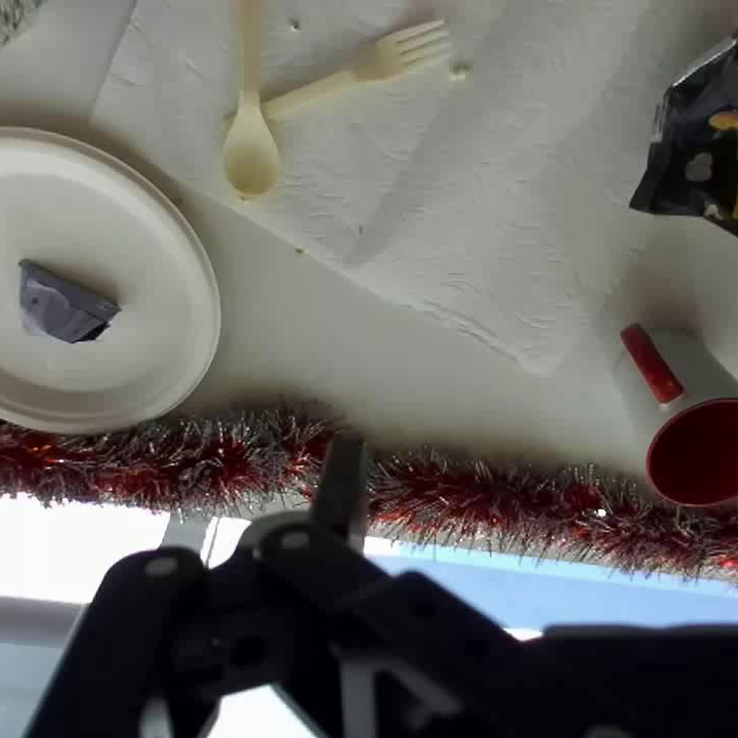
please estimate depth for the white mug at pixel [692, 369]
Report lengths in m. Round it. approx. 0.51m
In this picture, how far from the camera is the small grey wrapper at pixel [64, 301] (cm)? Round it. approx. 51cm
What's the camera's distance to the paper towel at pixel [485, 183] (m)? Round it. approx. 0.50m
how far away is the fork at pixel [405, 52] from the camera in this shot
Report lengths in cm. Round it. approx. 46cm
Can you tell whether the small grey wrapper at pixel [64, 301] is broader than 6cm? no
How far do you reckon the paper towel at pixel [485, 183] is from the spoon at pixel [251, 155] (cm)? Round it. approx. 15cm
